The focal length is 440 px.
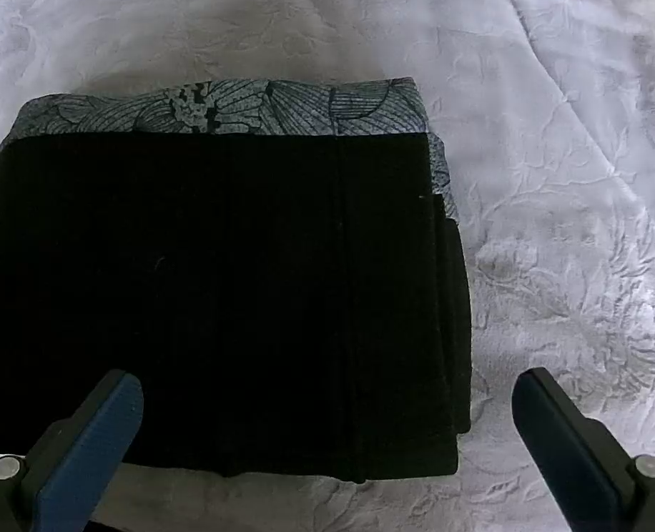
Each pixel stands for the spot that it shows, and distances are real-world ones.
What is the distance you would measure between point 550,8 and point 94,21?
0.340 metres

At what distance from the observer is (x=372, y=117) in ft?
0.623

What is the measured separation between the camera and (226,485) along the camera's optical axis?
0.674ft

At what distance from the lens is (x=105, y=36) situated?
252 mm

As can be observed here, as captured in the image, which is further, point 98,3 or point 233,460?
point 98,3

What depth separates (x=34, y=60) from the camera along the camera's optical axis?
0.253 m

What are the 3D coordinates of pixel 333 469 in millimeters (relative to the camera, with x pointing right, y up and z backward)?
(2, -82, -164)

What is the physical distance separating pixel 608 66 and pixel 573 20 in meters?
0.045

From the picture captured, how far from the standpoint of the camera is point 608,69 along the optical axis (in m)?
0.245

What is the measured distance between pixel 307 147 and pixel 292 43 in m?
0.105

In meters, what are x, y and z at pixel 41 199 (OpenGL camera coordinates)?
(-0.141, 0.031, -0.181)

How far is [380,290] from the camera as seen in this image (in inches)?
6.86

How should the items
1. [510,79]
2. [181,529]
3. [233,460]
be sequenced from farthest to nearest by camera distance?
[510,79] > [181,529] > [233,460]

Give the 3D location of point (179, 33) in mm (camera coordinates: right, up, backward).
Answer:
(-99, 154, -250)

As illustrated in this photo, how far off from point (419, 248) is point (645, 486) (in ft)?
0.435

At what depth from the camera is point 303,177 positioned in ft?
0.607

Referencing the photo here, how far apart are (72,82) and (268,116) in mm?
172

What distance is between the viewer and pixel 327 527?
7.79 inches

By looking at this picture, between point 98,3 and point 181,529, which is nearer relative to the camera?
point 181,529

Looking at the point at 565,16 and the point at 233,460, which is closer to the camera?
the point at 233,460

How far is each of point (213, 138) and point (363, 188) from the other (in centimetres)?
7.2

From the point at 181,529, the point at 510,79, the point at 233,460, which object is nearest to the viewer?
the point at 233,460

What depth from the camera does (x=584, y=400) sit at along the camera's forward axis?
0.200 meters
